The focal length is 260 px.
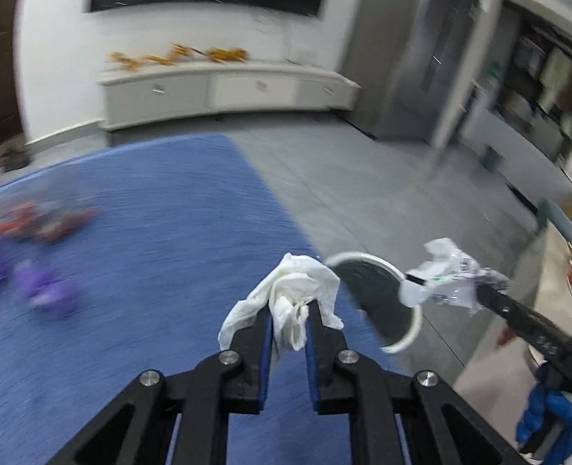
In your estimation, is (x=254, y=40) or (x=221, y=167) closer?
(x=221, y=167)

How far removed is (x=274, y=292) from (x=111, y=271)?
0.637 feet

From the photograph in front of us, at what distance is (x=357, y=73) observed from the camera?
1.789 metres

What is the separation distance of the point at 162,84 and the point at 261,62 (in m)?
0.713

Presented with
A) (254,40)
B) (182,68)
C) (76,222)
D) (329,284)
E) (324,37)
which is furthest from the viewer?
(324,37)

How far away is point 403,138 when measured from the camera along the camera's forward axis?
2.204 m

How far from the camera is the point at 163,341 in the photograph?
18.5 cm

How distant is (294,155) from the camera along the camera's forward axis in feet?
4.658

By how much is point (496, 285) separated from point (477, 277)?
33 mm

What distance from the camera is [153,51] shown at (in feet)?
3.697

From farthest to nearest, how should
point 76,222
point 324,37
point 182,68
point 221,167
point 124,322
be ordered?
point 324,37, point 182,68, point 221,167, point 76,222, point 124,322

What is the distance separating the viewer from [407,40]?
4.297 ft

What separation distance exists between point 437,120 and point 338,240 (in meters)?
2.124

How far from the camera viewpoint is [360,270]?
2.015 feet

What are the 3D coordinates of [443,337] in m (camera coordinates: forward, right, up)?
(0.754, 0.568, -0.375)

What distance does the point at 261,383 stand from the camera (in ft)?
0.226

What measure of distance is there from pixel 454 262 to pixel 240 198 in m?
0.257

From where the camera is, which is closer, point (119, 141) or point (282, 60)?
point (119, 141)

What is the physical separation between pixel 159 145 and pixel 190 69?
1093mm

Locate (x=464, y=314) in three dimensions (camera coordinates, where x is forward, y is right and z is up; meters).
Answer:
(0.846, 0.735, -0.332)

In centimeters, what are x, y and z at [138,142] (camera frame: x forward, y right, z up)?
(125.6, -84.3, 52.3)

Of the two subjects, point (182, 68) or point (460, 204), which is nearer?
point (182, 68)

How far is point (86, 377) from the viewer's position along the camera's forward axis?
14.1 cm
